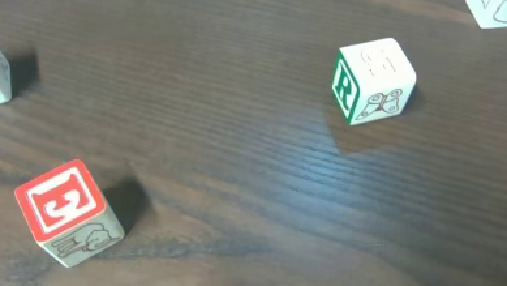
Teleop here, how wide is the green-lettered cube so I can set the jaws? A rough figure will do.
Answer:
It measures about 4 centimeters.
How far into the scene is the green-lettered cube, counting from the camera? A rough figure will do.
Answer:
Looks like 21 centimeters.
